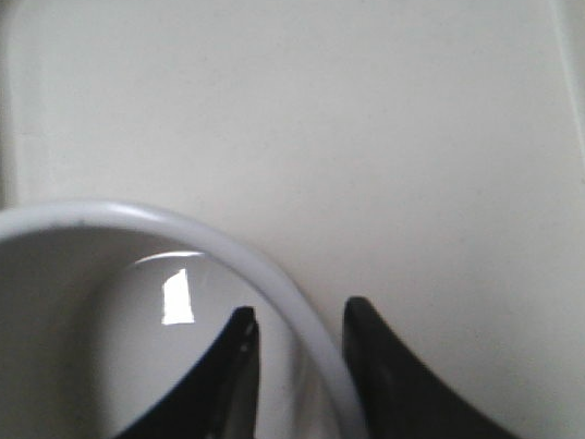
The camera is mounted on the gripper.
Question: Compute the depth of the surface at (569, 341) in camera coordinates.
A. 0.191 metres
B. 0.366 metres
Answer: A

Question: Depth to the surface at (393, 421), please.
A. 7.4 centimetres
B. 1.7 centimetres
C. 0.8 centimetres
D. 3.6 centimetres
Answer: A

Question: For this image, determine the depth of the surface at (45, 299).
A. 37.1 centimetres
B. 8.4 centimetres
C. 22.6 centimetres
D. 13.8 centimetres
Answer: D

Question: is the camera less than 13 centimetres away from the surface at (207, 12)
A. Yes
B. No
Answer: B

